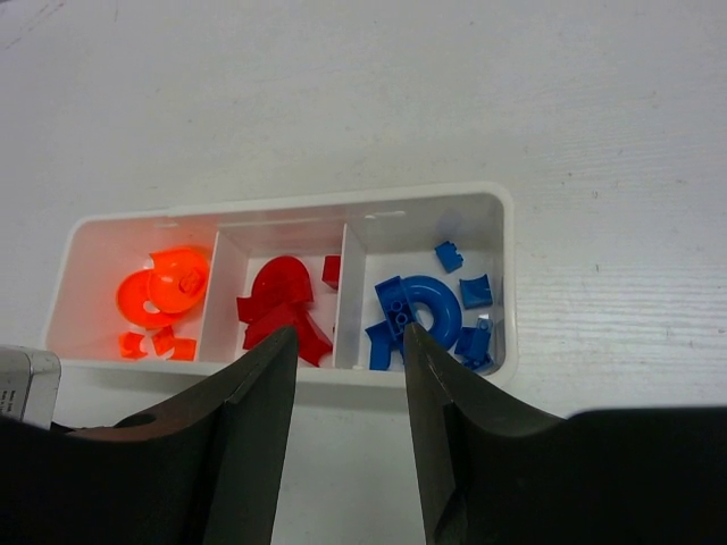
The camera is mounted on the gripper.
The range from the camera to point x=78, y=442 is 4.1 cm.
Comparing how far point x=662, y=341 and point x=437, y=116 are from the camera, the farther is point x=437, y=116.
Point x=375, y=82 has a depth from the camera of 32.9 cm.
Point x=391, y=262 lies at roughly 27.9 cm from the camera.
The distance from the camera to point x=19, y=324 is 37.2 cm.
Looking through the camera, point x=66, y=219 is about 39.2 cm away.
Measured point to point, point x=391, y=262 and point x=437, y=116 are 10.9 cm apart.
